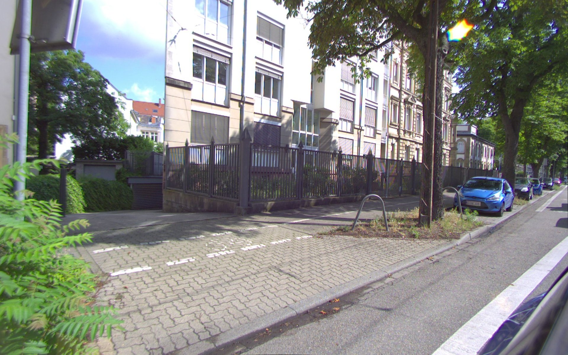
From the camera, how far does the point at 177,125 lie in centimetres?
1320

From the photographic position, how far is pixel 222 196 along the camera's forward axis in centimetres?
988

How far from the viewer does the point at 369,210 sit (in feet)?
33.4

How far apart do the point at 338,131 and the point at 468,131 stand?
38.6m

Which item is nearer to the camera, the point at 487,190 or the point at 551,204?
the point at 487,190

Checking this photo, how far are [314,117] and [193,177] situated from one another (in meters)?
13.5

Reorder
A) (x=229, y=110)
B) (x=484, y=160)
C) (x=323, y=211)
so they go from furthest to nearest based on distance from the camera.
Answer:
1. (x=484, y=160)
2. (x=229, y=110)
3. (x=323, y=211)

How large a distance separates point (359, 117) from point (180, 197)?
1708cm

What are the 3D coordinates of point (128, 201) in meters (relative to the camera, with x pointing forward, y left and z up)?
(21.87, 11.29, -1.97)

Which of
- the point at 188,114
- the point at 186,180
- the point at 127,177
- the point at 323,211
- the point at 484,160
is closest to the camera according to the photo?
the point at 323,211

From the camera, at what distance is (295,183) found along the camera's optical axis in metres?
10.8

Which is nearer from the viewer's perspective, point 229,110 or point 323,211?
point 323,211

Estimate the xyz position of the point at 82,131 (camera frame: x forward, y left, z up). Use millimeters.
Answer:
(24348, 16355, 3373)

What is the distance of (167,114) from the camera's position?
1289 centimetres

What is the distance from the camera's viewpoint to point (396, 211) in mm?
9686

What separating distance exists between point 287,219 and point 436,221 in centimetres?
404

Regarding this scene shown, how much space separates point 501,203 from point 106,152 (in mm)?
31251

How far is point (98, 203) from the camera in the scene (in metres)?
15.1

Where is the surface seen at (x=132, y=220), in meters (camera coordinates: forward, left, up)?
(7.15, 3.61, -1.10)

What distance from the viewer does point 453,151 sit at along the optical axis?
135 ft

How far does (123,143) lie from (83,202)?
1855cm

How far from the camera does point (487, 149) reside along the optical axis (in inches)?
2262

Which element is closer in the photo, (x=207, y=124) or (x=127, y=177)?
(x=207, y=124)
